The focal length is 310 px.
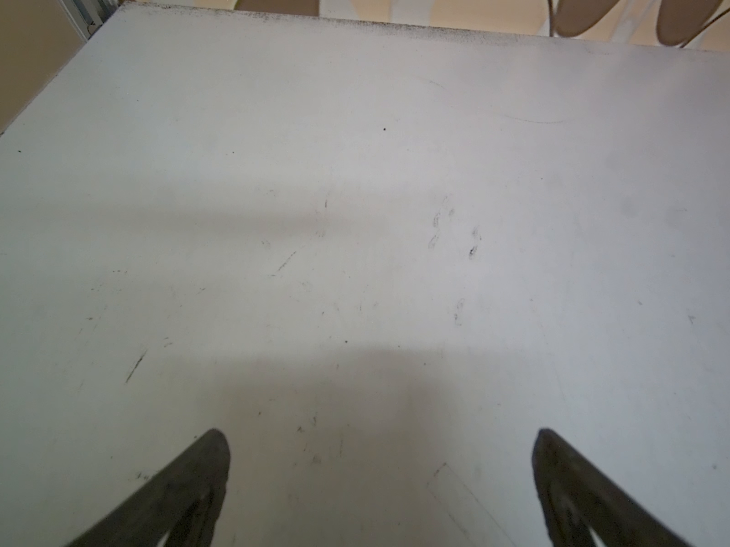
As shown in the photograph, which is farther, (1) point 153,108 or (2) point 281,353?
(1) point 153,108

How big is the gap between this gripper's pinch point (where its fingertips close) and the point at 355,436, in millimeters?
44

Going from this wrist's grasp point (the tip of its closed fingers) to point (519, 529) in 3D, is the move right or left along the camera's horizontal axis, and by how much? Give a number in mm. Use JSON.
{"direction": "right", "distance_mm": 57}

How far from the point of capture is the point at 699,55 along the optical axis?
324 mm

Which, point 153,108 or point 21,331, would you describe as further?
point 153,108

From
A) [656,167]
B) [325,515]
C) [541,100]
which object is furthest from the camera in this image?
[541,100]

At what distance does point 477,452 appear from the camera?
13.2 centimetres

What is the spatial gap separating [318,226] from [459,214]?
0.091 meters

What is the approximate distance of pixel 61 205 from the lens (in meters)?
0.194

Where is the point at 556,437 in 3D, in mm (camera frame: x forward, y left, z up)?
(84, -54, -44)

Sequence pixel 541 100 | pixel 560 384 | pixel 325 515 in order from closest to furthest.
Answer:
pixel 325 515, pixel 560 384, pixel 541 100

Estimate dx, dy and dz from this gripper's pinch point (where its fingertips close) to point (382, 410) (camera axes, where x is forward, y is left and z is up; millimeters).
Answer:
(46, -4, -8)

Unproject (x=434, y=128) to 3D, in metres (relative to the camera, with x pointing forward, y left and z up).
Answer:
(0.241, -0.056, 0.108)

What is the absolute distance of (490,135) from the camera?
0.783ft

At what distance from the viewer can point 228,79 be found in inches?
10.48

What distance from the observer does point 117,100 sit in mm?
246

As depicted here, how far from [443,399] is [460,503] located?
0.038m

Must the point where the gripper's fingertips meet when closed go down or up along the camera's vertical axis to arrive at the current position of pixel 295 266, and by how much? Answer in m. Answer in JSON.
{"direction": "up", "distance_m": 0.054}

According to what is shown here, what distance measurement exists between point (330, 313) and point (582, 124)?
0.262 metres

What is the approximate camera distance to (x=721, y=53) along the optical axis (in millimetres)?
329

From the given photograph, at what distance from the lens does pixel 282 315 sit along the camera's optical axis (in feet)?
0.530

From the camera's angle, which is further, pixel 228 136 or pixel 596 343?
pixel 228 136

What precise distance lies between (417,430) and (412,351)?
0.110 feet

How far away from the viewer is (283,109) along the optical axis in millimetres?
247

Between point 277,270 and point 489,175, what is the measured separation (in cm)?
15.9

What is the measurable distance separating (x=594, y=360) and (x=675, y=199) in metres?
0.154

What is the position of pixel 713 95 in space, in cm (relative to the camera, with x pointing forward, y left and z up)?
(28.2, -34.6, 16.5)
